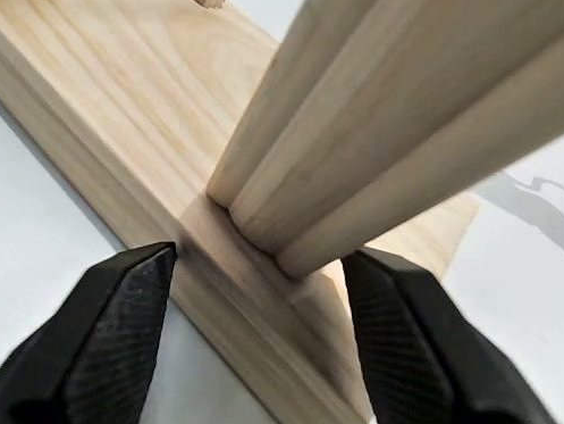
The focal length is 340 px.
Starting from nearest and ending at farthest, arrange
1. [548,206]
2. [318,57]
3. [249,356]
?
[318,57] → [249,356] → [548,206]

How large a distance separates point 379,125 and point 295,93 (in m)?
0.018

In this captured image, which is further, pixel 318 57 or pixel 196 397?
pixel 196 397

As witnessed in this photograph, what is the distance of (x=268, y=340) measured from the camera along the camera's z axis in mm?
87

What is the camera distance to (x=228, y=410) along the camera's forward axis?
96 millimetres

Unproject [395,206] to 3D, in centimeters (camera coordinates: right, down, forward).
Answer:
(2.2, -0.1, 7.0)

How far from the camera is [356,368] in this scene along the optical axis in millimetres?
91

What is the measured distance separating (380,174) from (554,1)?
33 millimetres

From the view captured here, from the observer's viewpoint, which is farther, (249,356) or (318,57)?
(249,356)

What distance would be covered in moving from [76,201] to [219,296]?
0.068 metres

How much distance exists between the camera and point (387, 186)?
0.069m

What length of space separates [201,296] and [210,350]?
0.066 feet

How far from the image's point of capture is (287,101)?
73 mm

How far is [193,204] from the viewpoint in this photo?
3.97 inches

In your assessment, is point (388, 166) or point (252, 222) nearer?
point (388, 166)

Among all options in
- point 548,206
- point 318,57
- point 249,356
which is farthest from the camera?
point 548,206

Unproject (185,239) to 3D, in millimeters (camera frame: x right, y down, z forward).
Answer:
(-27, 8, 94)

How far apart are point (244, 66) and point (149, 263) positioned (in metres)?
0.134

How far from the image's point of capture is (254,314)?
8.8 centimetres

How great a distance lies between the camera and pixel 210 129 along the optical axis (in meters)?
0.130

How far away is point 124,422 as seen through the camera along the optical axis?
0.062 m

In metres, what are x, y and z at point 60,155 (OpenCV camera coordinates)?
(-0.078, -0.020, 0.118)
